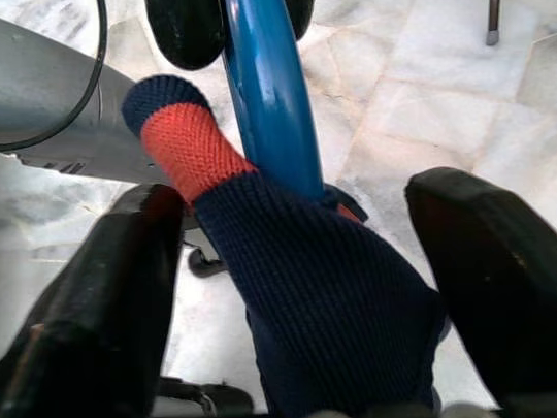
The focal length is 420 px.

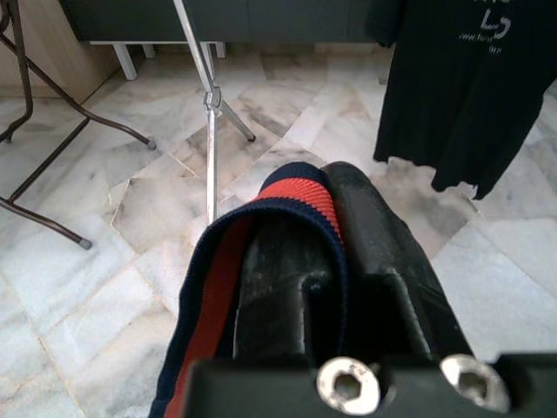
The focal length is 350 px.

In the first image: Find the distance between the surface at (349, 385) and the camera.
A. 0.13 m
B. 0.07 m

B. 0.07 m

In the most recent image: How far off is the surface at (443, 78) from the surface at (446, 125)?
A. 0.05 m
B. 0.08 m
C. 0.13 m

C. 0.13 m

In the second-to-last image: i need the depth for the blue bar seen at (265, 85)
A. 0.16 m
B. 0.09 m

B. 0.09 m

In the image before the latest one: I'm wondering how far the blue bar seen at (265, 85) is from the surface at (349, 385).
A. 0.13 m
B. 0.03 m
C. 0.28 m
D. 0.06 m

D. 0.06 m

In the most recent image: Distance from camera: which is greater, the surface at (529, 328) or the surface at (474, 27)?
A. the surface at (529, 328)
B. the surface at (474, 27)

A. the surface at (529, 328)

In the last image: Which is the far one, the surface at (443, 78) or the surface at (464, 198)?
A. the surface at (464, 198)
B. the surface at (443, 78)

A. the surface at (464, 198)

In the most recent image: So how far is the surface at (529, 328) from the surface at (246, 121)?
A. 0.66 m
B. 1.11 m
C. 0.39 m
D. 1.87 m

B. 1.11 m

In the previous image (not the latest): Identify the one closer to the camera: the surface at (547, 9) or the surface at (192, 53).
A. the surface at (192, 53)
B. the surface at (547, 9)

A. the surface at (192, 53)

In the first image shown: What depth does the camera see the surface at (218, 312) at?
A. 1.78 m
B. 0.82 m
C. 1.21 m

B. 0.82 m

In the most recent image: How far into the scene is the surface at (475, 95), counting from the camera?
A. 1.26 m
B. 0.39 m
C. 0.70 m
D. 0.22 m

C. 0.70 m

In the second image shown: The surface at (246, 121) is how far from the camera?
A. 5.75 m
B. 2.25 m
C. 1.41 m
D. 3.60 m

C. 1.41 m

